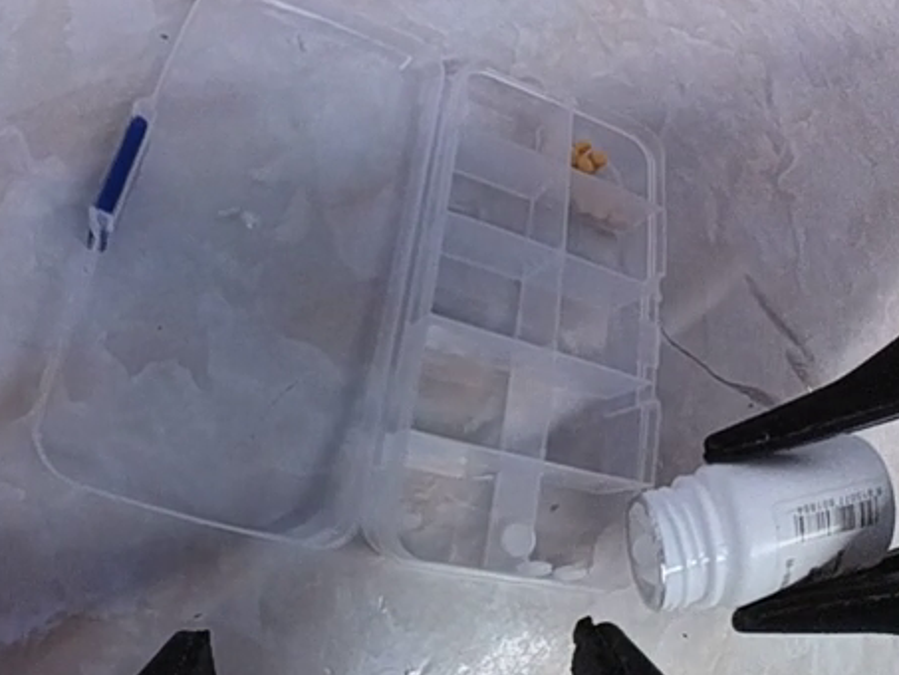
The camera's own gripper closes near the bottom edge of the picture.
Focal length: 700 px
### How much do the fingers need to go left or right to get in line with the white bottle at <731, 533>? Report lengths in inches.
Right: 2.6 inches.

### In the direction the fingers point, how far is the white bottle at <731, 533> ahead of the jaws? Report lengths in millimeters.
Approximately 27 millimeters.

